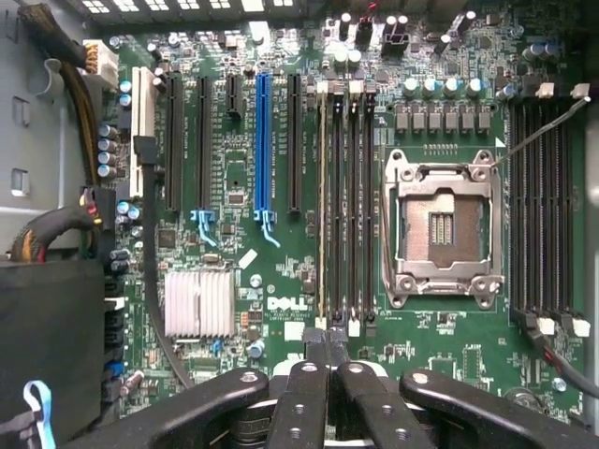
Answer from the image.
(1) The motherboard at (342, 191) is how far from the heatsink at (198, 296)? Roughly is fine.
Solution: 12 centimetres
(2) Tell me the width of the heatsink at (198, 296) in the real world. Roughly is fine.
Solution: 5 centimetres
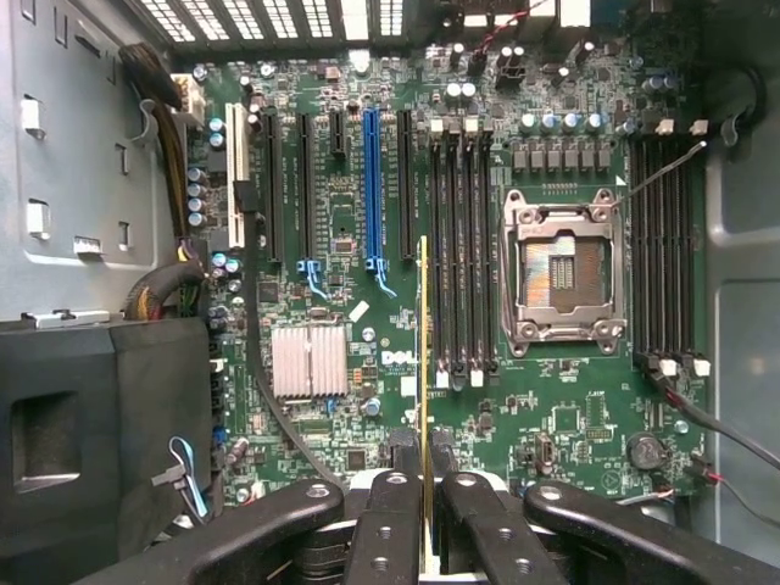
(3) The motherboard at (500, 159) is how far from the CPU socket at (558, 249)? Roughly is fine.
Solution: 7 centimetres
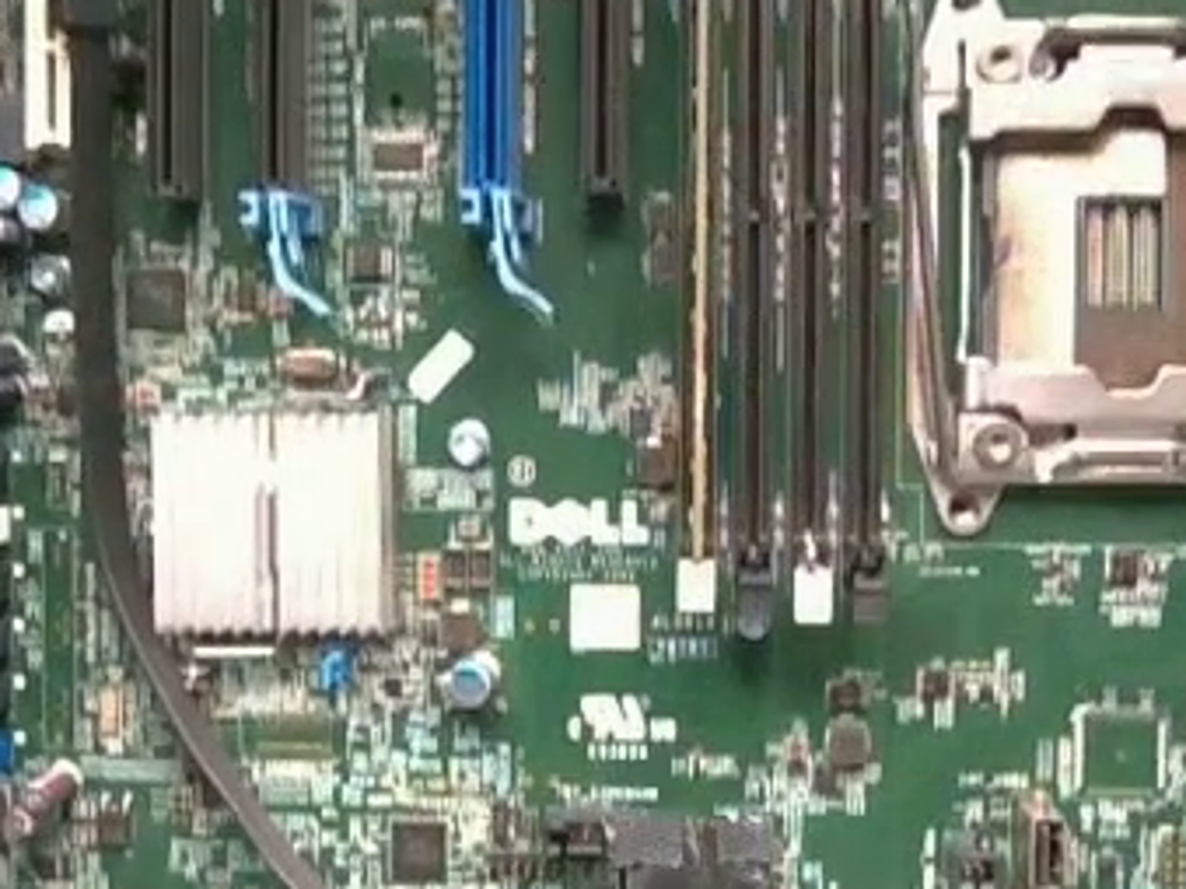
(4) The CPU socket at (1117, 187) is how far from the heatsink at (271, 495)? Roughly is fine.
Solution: 17 centimetres
